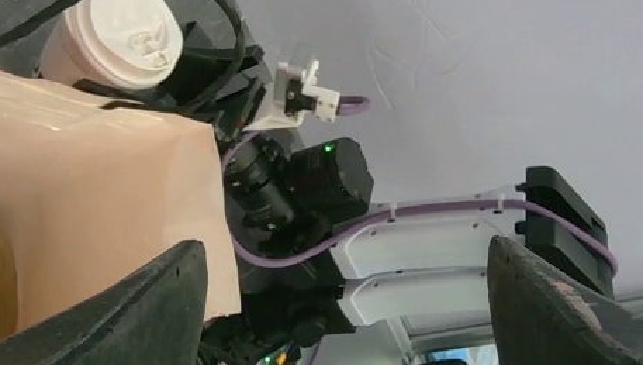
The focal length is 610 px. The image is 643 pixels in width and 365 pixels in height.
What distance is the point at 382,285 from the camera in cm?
60.0

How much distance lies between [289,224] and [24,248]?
214mm

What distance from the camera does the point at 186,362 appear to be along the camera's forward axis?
130 mm

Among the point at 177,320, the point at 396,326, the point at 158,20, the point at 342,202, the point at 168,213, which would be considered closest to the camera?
the point at 177,320

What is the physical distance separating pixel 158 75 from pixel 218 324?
1.020 feet

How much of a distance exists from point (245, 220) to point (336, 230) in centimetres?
8.4

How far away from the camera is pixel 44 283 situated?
1.468ft

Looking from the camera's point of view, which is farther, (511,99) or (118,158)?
(511,99)

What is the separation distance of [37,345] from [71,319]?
0.011 meters

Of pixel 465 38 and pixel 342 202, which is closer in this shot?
pixel 342 202

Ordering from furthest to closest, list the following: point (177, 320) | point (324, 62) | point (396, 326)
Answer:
point (396, 326) → point (324, 62) → point (177, 320)

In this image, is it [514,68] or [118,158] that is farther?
[514,68]

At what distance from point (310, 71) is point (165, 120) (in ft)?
0.541

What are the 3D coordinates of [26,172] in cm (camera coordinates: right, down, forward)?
(-18.5, -0.6, 39.1)

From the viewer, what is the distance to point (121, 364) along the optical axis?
0.308ft

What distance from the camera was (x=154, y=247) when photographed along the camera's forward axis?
1.224 feet

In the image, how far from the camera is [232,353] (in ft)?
2.228

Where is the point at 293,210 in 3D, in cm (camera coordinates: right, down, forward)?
(-2.5, 2.5, 55.0)

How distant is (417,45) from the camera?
32.93 inches

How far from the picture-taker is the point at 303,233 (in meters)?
0.559

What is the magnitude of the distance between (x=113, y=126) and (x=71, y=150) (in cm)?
4.1

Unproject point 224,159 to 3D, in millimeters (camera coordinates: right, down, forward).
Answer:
(-78, -19, 499)

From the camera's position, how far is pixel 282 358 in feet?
2.462
